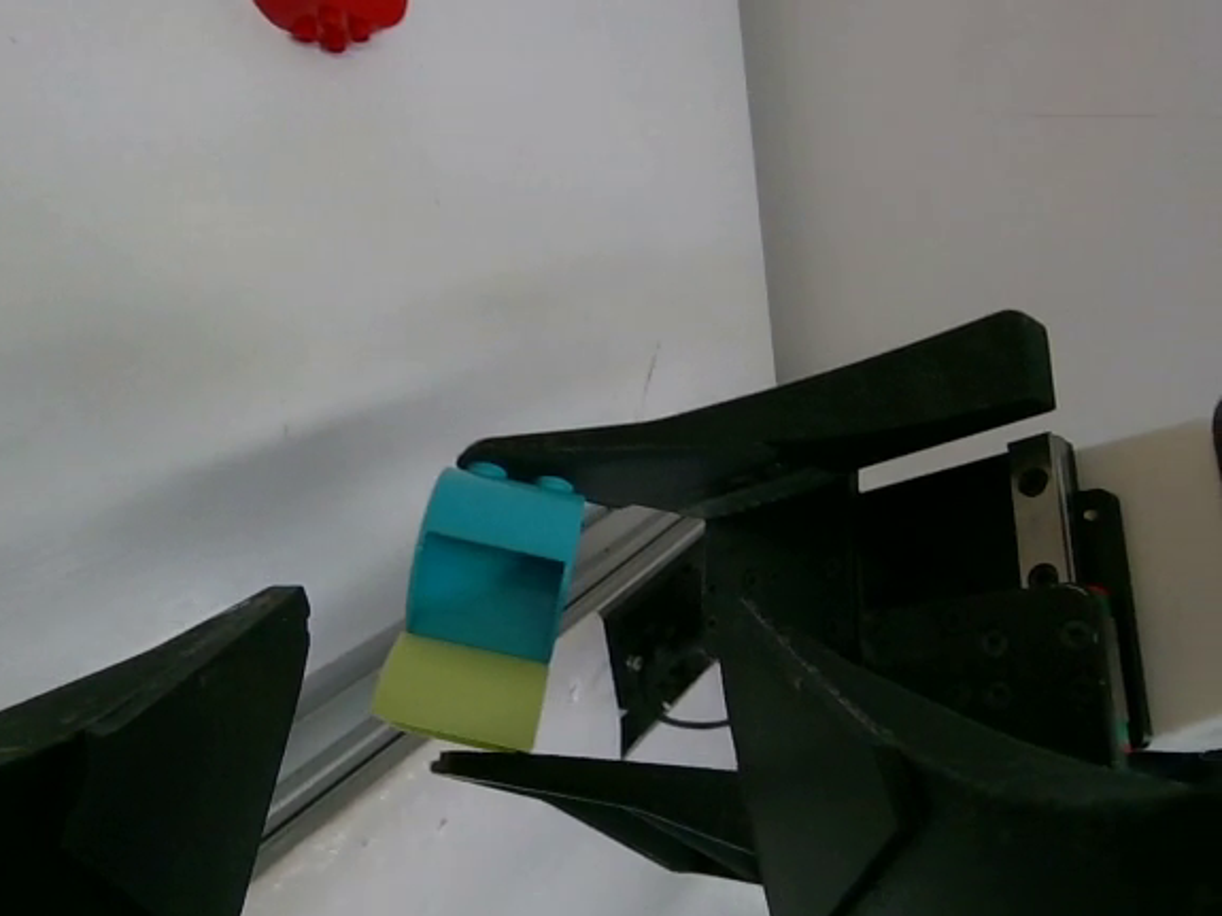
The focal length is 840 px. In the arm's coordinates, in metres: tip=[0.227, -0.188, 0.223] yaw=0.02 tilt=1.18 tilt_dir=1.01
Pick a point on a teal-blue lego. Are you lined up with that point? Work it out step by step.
Teal-blue lego: at (496, 540)
Where the gripper would land if lowered straight down: (13, 565)
Offset right in the picture ~ 0.013 m
Offset up in the picture ~ 0.012 m
Picture right, in the arm's axes = (cos(yaw), sin(yaw)) = (cos(0.02), sin(0.02)) = (1.000, 0.020)
Picture up, in the arm's axes = (-sin(yaw), cos(yaw)) = (-0.020, 1.000)
Move = offset right * picture right + offset up * picture up = 0.013 * (1.000, 0.020) + 0.012 * (-0.020, 1.000) = (0.013, 0.012) m
New position = tip + move = (0.227, -0.188) + (0.013, 0.012) = (0.240, -0.176) m
Length of the move = sqrt(0.013**2 + 0.012**2) = 0.018 m
Lined up (within 0.02 m)? 0.018 < 0.02, so yes
